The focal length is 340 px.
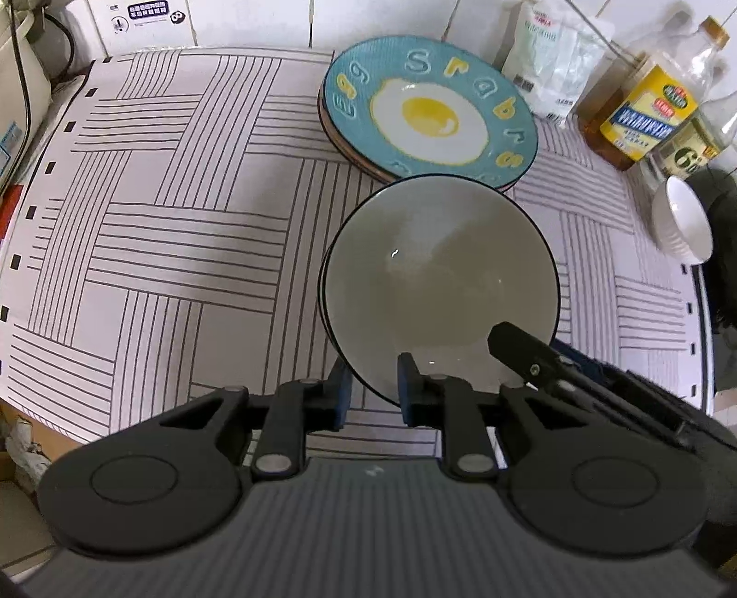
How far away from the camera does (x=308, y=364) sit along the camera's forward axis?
239 millimetres

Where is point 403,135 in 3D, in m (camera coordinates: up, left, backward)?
(0.137, -0.027, -0.277)

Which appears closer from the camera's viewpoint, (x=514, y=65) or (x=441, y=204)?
(x=441, y=204)

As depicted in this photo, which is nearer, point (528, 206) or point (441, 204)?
point (441, 204)

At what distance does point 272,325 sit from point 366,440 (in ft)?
0.351

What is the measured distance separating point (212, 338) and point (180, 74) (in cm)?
30.8

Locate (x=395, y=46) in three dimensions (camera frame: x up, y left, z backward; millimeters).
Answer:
(253, -24, -287)

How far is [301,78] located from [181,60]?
0.161m

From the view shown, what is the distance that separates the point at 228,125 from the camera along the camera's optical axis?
0.922 feet

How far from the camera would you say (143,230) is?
0.243m

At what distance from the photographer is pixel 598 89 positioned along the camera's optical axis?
32.2 cm

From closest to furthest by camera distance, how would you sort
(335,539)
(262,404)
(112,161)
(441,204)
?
1. (335,539)
2. (262,404)
3. (441,204)
4. (112,161)

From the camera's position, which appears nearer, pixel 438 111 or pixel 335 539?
pixel 335 539

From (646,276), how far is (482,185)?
1.000 ft

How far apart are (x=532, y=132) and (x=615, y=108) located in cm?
15.9

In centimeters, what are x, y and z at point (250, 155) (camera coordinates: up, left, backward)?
(12.2, 10.8, -27.6)

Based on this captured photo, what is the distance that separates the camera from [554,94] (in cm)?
29.4

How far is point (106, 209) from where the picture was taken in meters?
0.241

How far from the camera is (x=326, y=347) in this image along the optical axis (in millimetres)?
245

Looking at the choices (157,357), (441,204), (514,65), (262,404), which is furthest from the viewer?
(514,65)

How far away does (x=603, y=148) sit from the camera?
1.118ft

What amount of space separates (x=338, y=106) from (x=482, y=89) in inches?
6.32

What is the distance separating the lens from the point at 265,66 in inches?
12.17
